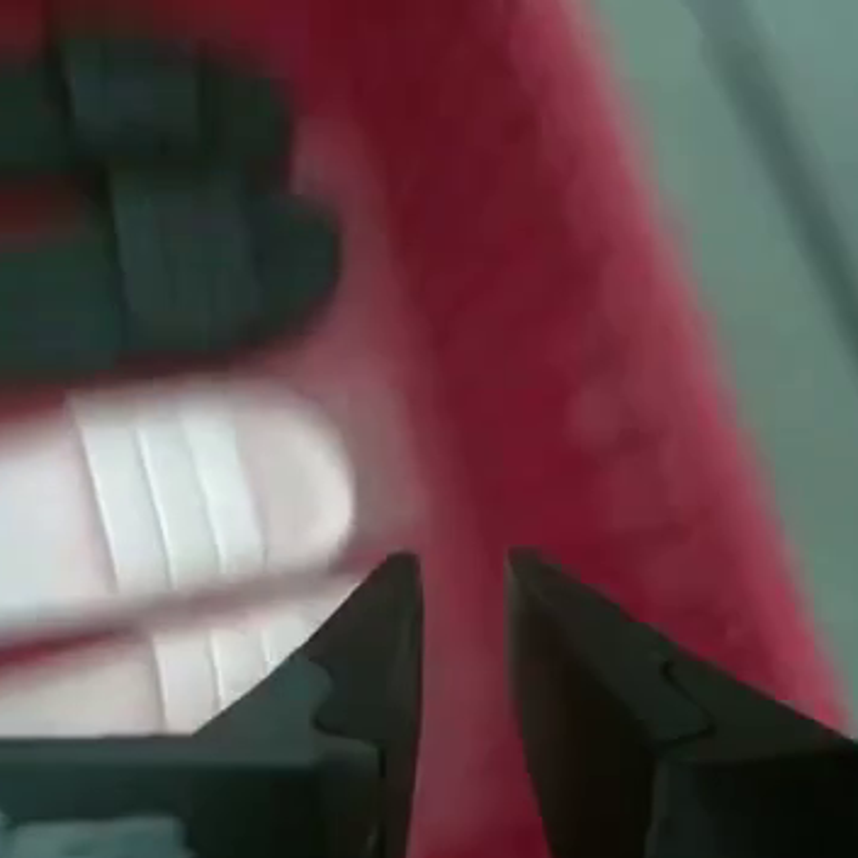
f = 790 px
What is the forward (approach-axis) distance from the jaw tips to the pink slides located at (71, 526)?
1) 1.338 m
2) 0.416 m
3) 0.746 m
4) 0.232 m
4
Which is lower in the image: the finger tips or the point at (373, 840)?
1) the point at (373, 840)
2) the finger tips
1
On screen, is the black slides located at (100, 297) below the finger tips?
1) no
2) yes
1
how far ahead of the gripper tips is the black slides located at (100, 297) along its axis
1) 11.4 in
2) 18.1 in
1
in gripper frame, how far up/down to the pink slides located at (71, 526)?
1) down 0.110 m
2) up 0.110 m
1
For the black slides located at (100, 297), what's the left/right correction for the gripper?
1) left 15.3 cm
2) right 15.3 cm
1
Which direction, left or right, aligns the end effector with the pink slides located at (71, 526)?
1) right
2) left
2
